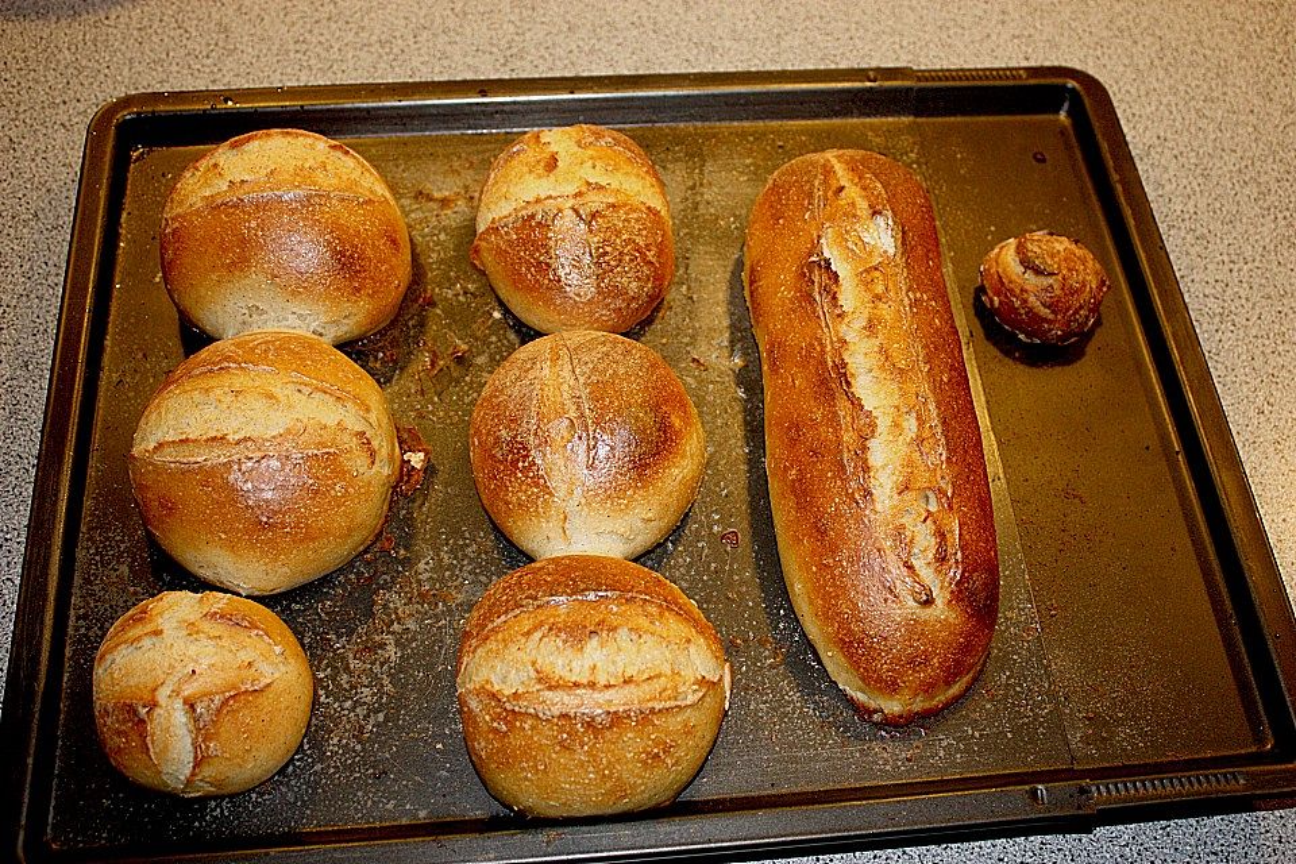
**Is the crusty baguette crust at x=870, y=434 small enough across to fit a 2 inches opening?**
No

